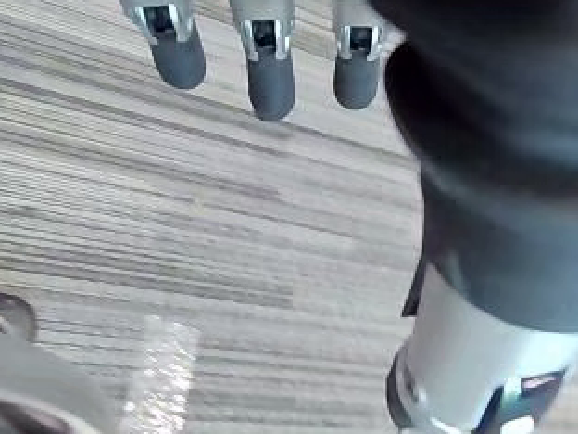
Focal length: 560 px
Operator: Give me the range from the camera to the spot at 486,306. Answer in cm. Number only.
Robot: 10.9
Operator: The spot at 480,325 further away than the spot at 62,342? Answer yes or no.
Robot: no
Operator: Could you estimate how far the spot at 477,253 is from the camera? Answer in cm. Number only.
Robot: 8.3
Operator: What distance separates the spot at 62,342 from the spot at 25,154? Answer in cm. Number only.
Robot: 17.7
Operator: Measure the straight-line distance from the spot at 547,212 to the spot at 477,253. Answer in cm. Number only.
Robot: 2.6
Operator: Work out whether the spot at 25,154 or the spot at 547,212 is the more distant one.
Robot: spot at 25,154
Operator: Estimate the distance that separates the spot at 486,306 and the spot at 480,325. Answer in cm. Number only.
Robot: 0.9
